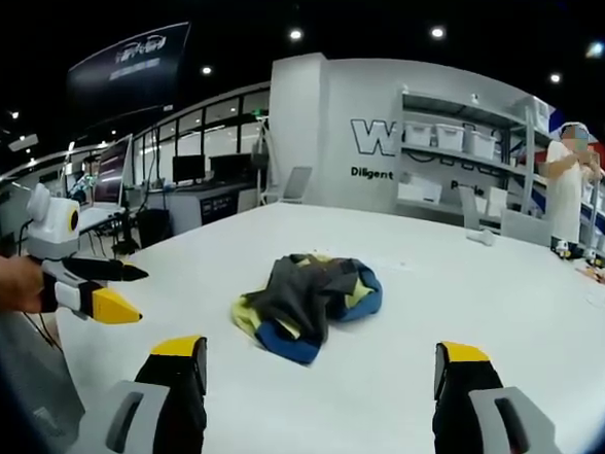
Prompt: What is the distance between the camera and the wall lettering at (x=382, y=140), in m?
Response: 2.400

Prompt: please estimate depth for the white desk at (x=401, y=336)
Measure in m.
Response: 0.262

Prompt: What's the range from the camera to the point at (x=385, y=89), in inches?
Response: 86.7

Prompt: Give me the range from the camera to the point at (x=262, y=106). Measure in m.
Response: 3.361

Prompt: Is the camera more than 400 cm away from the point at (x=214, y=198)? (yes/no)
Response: no

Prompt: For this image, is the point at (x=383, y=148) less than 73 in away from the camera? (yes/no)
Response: no

